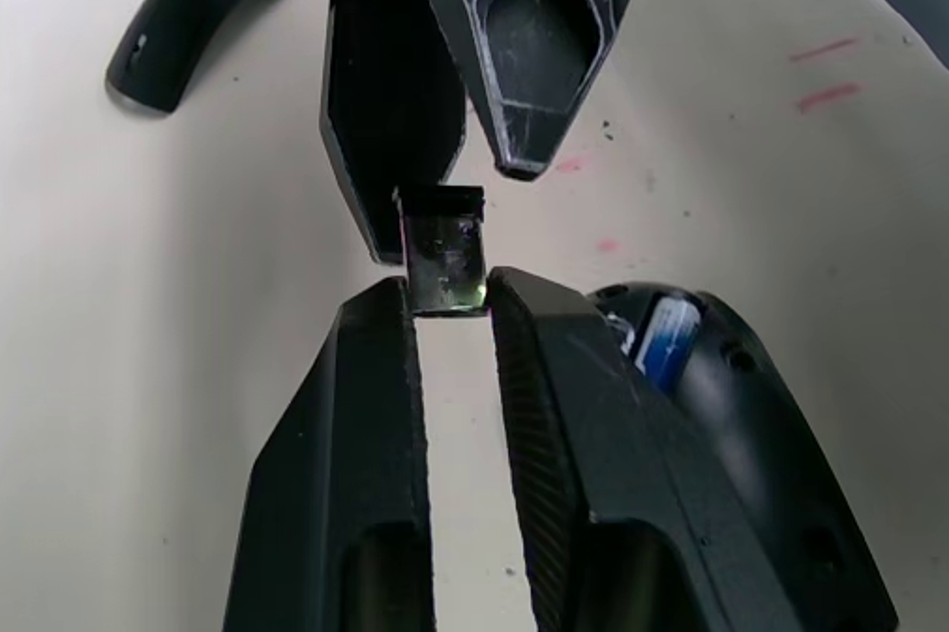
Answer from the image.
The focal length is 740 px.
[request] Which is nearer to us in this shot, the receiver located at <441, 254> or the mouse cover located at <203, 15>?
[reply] receiver
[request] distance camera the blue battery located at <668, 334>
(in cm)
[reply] 19.6
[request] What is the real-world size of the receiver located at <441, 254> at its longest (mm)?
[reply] 18
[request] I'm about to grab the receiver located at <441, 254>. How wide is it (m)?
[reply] 0.011
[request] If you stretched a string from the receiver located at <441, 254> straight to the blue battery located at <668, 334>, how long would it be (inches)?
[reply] 4.8
